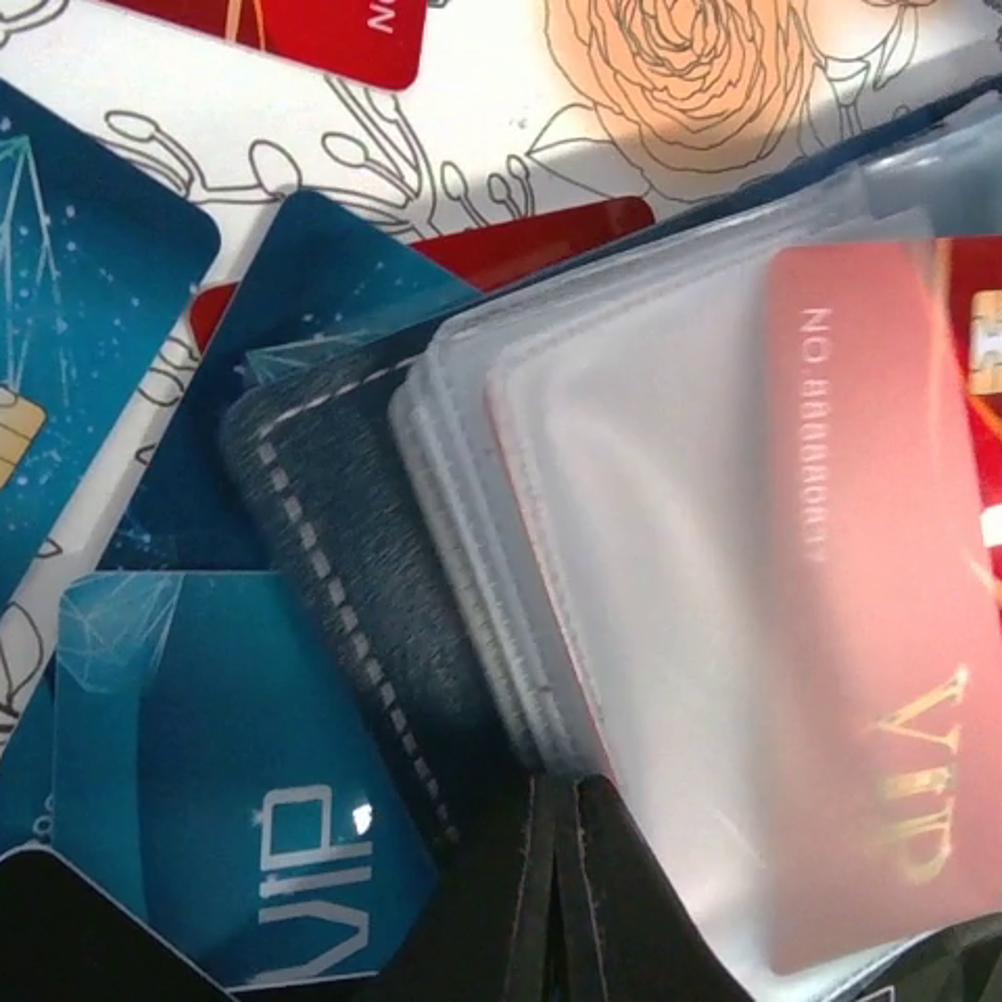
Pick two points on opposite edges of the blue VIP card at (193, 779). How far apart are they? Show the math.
Real size: about 3.1 cm
Edge pixels: (55, 779), (389, 779)
Size in pixels = 389 - 55 = 334 px
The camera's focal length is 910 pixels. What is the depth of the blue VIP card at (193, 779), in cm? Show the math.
Depth = focal length * real size / size in pixels = 910 * 3.1 / 334 = 8.4 cm
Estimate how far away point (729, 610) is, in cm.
9.4
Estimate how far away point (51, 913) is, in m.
0.082
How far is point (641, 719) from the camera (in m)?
0.091
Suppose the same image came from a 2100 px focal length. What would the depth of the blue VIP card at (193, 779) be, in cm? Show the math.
Depth = focal length * real size / size in pixels = 2100 * 3.1 / 334 = 19.5 cm
